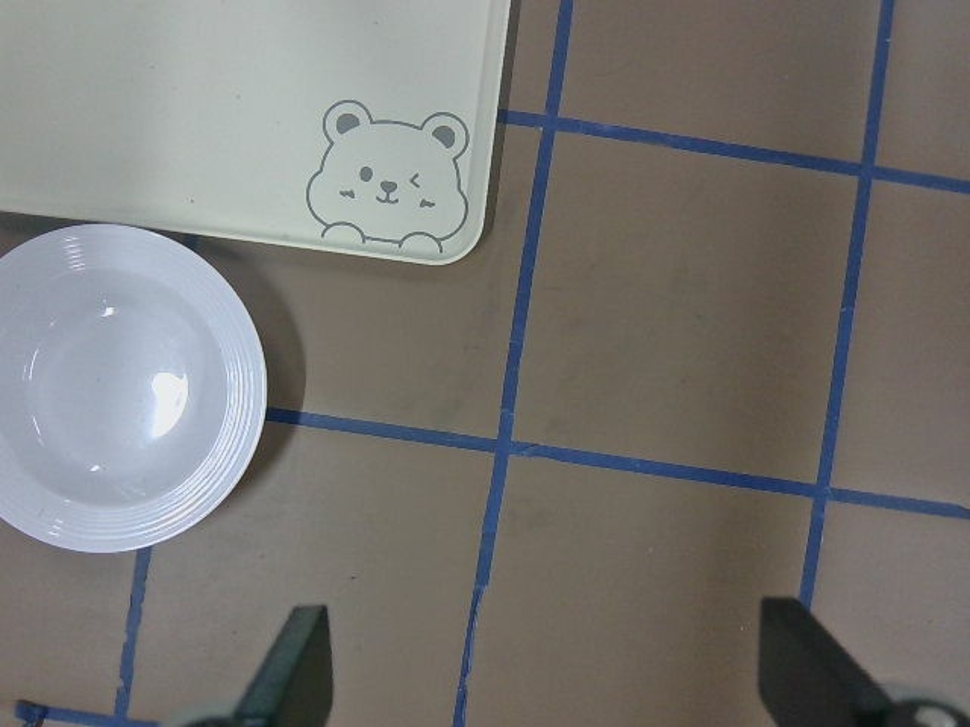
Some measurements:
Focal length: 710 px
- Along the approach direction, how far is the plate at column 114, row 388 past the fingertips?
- 34.4cm.
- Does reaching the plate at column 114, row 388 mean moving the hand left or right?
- Left.
